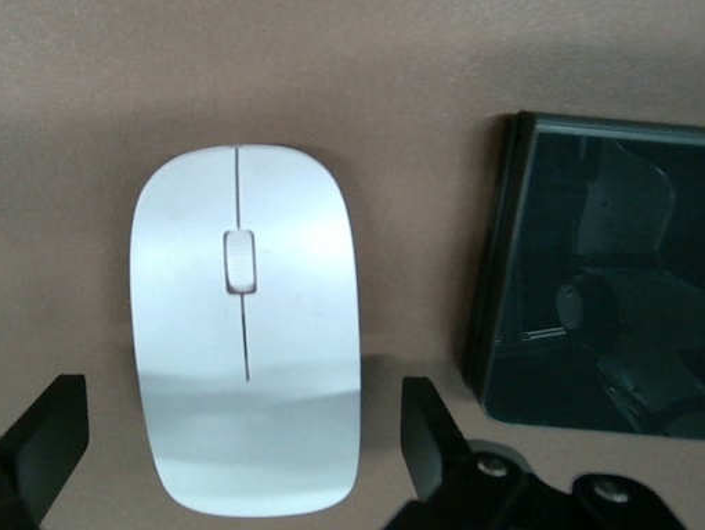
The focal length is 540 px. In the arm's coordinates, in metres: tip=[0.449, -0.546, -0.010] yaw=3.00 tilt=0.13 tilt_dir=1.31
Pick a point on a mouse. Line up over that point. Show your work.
Mouse: at (243, 305)
Spot straight below the gripper: (244, 406)
Offset right in the picture ≈ 0.004 m
Offset up in the picture ≈ 0.043 m
Picture right, in the arm's axes = (cos(yaw), sin(yaw)) = (cos(3.00), sin(3.00)) = (-0.990, 0.141)
Picture up, in the arm's axes = (-sin(yaw), cos(yaw)) = (-0.141, -0.990)
Move = offset right × picture right + offset up × picture up = 0.004 × (-0.990, 0.141) + 0.043 × (-0.141, -0.990) = (-0.010, -0.042) m
Target = tip + move = (0.449, -0.546) + (-0.010, -0.042) = (0.439, -0.588) m
Distance to move = √((-0.010)² + (-0.042)²) = 0.043 m
Lined up before moving (within 0.02 m)? 0.043 ≥ 0.02, so no
